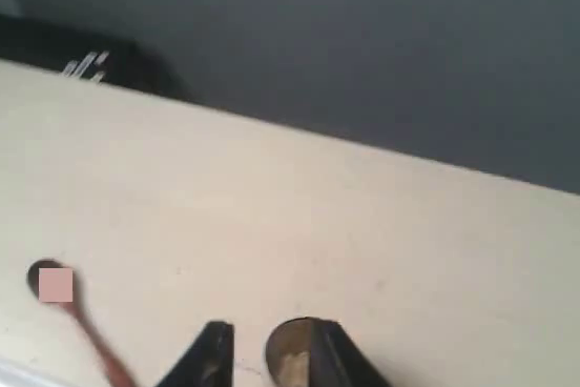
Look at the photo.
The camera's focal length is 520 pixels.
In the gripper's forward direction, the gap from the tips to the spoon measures 0.33 meters.
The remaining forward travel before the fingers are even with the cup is 0.26 meters.
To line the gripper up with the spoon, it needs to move 0.17 meters to the left.
